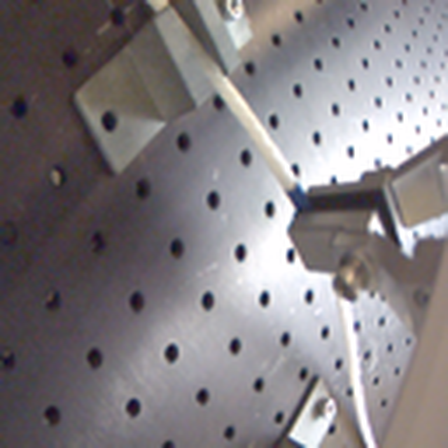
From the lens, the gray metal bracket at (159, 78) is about 0.13 m away.
